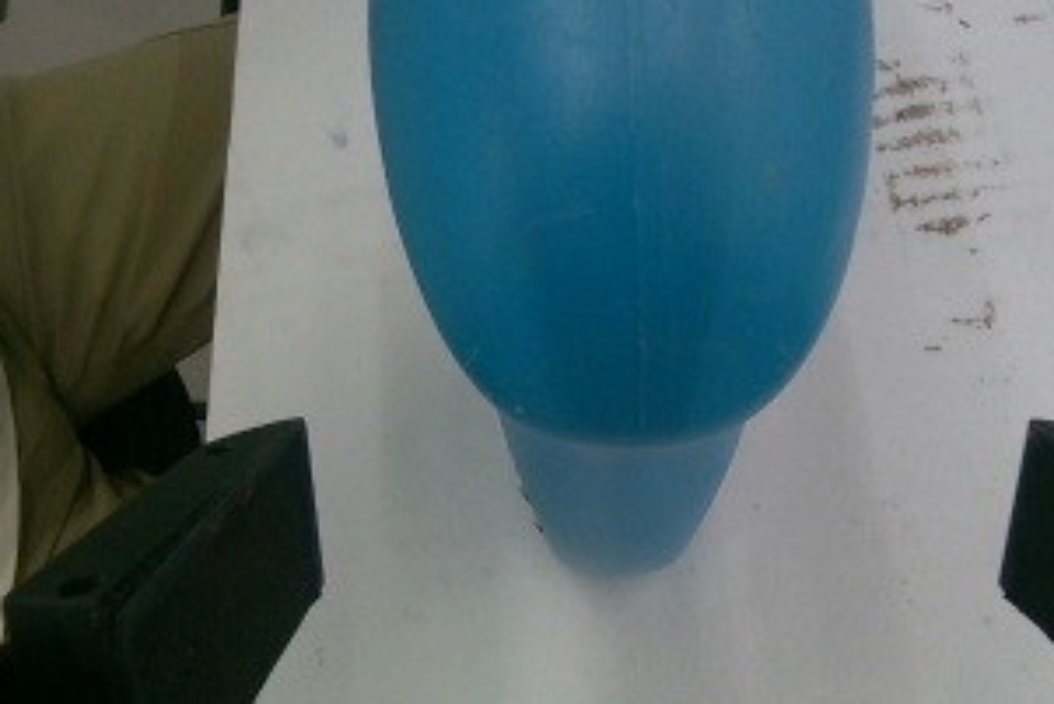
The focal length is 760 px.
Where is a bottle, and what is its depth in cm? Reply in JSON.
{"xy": [628, 250], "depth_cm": 6.8}
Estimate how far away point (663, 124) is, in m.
0.06
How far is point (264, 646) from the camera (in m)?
0.08
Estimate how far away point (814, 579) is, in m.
0.21
